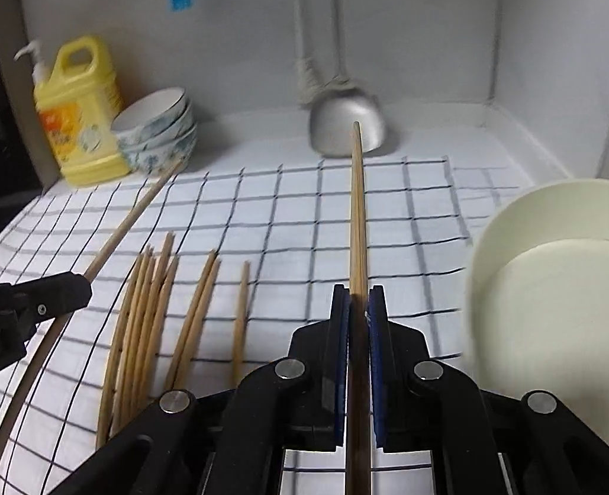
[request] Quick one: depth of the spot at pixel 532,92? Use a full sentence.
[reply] The spot at pixel 532,92 has a depth from the camera of 13.8 in.
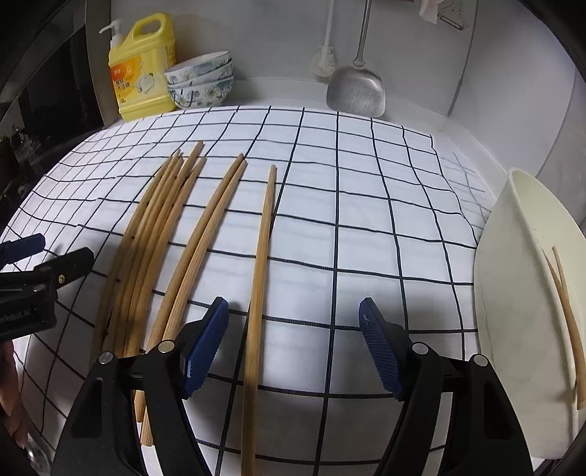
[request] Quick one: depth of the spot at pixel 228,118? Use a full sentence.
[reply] The spot at pixel 228,118 has a depth from the camera of 10.3 in.
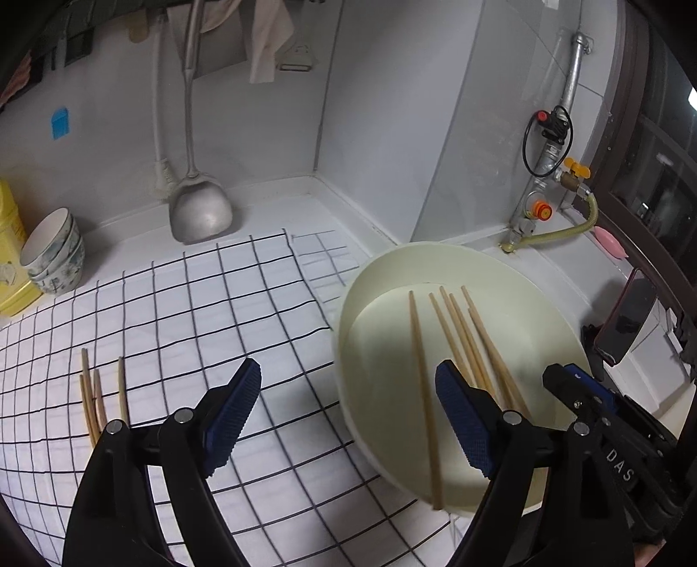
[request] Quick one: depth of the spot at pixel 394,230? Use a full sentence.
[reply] The spot at pixel 394,230 has a depth from the camera of 14.0 in.
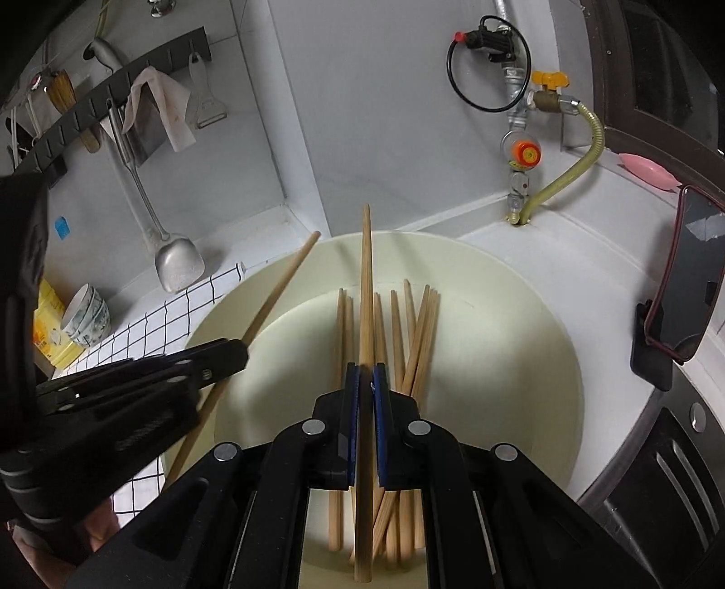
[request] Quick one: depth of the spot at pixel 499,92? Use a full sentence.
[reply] The spot at pixel 499,92 has a depth from the camera of 10.1 in.
